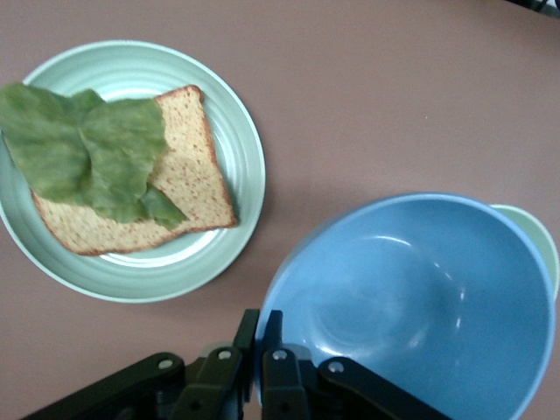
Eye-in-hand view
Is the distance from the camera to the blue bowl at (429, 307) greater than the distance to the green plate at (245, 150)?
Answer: no
